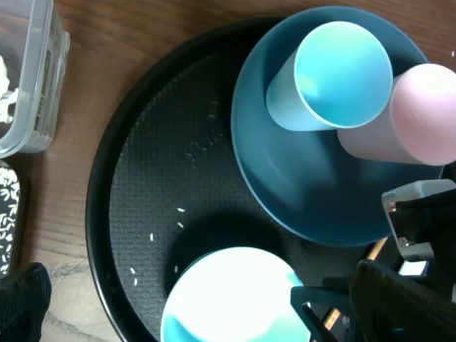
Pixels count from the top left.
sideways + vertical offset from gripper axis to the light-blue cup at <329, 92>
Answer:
Right by 4.3 inches / up by 0.3 inches
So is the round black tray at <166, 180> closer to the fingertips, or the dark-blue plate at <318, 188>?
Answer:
The round black tray
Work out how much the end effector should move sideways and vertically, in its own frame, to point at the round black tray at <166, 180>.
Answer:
Left by 1.2 inches / down by 2.5 inches
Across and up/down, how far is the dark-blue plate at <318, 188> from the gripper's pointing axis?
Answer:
Right by 4.4 inches / down by 3.3 inches
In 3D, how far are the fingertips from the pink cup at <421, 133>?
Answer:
About 8.8 inches
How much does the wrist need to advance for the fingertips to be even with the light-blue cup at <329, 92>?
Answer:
About 8.0 inches
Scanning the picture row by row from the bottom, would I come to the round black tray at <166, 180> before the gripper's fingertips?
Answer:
No
